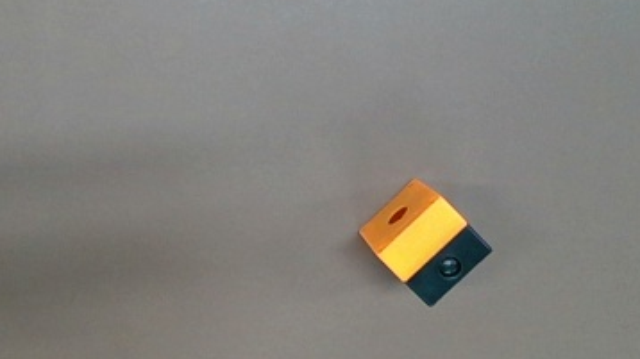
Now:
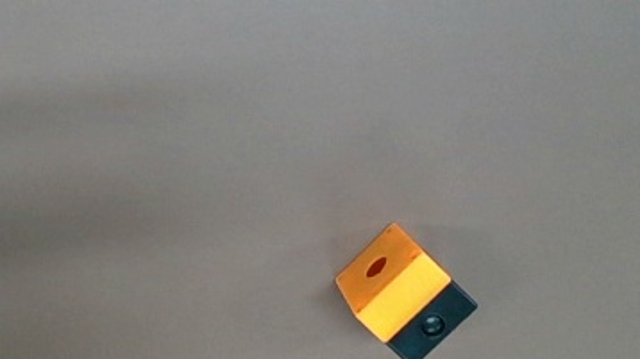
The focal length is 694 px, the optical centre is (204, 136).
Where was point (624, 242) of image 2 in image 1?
[634, 204]
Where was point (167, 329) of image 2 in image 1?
[201, 274]
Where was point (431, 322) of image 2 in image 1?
[448, 264]
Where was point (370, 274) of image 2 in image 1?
[392, 221]
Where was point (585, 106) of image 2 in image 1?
[595, 73]
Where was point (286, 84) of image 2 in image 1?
[317, 46]
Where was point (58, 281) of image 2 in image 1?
[102, 225]
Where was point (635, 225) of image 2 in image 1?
out of view
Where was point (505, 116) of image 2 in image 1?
[519, 81]
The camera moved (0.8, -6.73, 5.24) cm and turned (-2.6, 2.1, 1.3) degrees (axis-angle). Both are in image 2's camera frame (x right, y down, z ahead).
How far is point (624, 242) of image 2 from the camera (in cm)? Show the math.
Match in image 1: (634, 204)
Lens distortion: small
Corrected for the turn = (634, 204) rotated by (2.6, -2.1, -1.3) degrees = (599, 162)
Parallax in y = 162 - 242 = -80 px
Pixels from centre = 162 - 136 = 26 px
Depth = (focal length * move down - pixels from centre * move ahead) / parallax = (694 * (-6.73) - 26 * 5.24) / (-80) = (-4670.62 - 136.24) / (-80) = -4806.86 / (-80) = 60.1 cm
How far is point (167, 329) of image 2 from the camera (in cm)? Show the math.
Match in image 1: (201, 274)
Lens distortion: small
Corrected for the turn = (201, 274) rotated by (2.6, -2.1, -1.3) degrees = (178, 242)
Parallax in y = 242 - 329 = -87 px
Pixels from centre = 242 - 136 = 106 px
Depth = (focal length * move down - pixels from centre * move ahead) / parallax = (694 * (-6.73) - 106 * 5.24) / (-87) = (-4670.62 - 555.44) / (-87) = -5226.06 / (-87) = 60.1 cm
